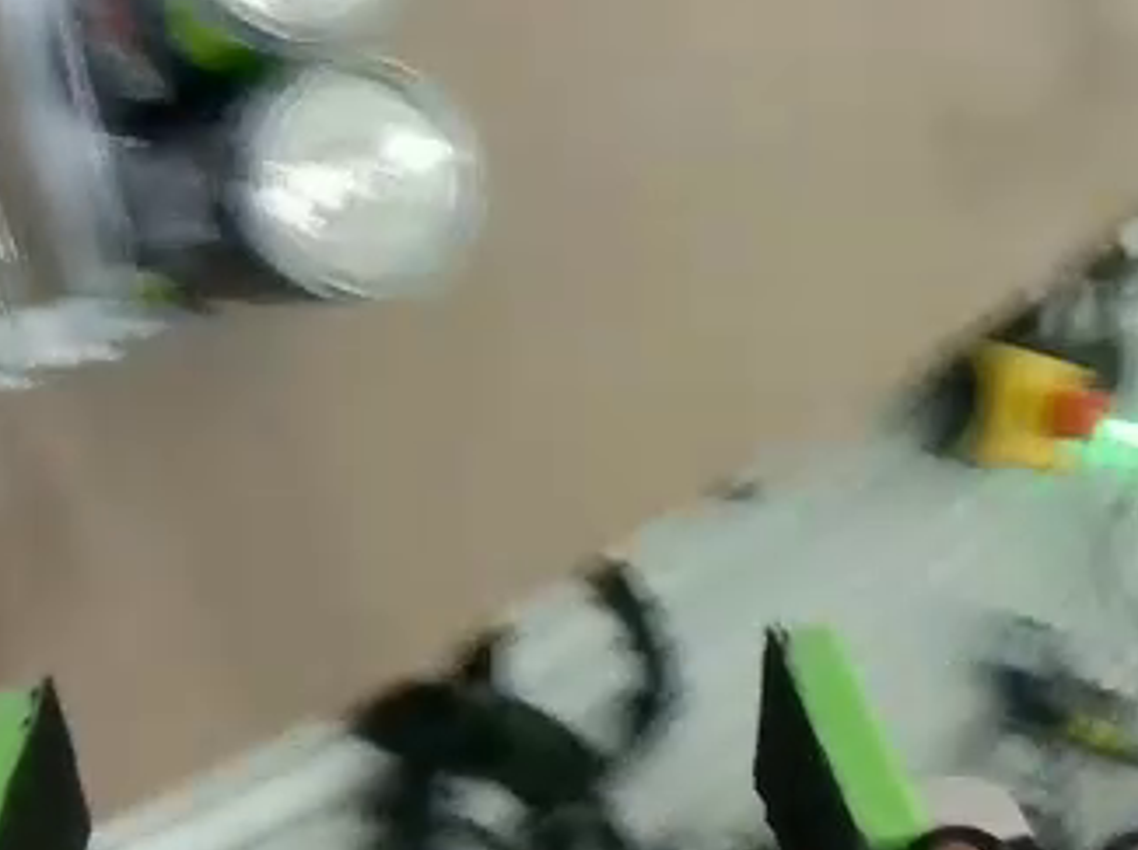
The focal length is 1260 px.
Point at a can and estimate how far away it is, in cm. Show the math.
Pixel: (334, 187)
Endpoints: (300, 69), (305, 300)
Apparent span = sqrt((305 - 300)^2 + (300 - 69)^2) = 231 px
True span ≈ 5.2 cm
Depth = focal length * true span / apparent span = 1260 * 5.2 / 231 = 28.4 cm
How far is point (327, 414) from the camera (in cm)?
43.7
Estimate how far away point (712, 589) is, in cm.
69.7
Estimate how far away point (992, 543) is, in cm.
82.3
